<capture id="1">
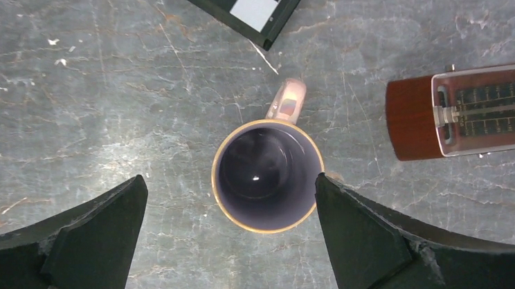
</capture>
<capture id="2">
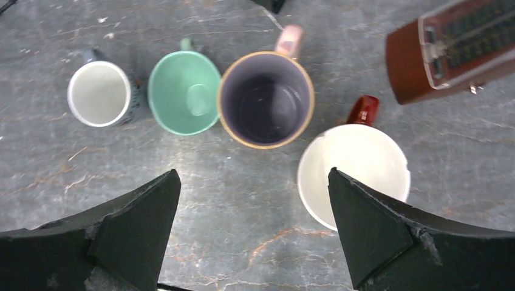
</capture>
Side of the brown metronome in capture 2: right.
